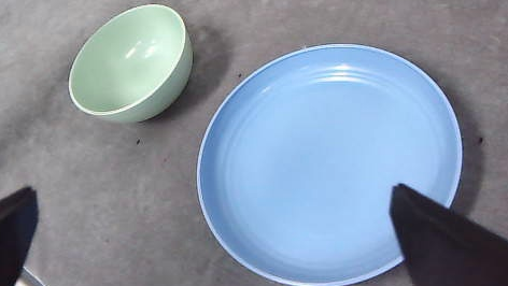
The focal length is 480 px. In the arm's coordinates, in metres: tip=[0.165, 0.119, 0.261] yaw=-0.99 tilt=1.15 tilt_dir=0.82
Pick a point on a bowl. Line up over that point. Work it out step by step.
Bowl: pixel (130, 65)
Where the gripper would land: below the image
Error right in the image ≈ -0.217 m
Error up in the image ≈ 0.320 m
Image right, in the arm's axes = (cos(yaw), sin(yaw)) = (cos(-0.99), sin(-0.99)) = (0.549, -0.836)
Image up, in the arm's axes = (-sin(yaw), cos(yaw)) = (0.836, 0.549)
Move = error right × image right + error up × image up = -0.217 × (0.549, -0.836) + 0.320 × (0.836, 0.549) = (0.148, 0.357) m
New position = tip + move = (0.165, 0.119) + (0.148, 0.357) = (0.313, 0.476) m
Distance to move = √(0.148² + 0.357²) = 0.386 m
Lined up to begin with (within 0.02 m)? 0.386 ≥ 0.02, so no
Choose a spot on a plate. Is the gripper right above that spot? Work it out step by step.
Plate: pixel (329, 161)
Where the gripper would land: below the image
Error right in the image ≈ -0.017 m
Error up in the image ≈ 0.147 m
Image right, in the arm's axes = (cos(yaw), sin(yaw)) = (cos(-0.99), sin(-0.99)) = (0.549, -0.836)
Image up, in the arm's axes = (-sin(yaw), cos(yaw)) = (0.836, 0.549)
Move = error right × image right + error up × image up = -0.017 × (0.549, -0.836) + 0.147 × (0.836, 0.549) = (0.114, 0.095) m
New position = tip + move = (0.165, 0.119) + (0.114, 0.095) = (0.279, 0.214) m
Distance to move = √(0.114² + 0.095²) = 0.148 m
Lined up (within 0.02 m)? 0.148 ≥ 0.02, so no
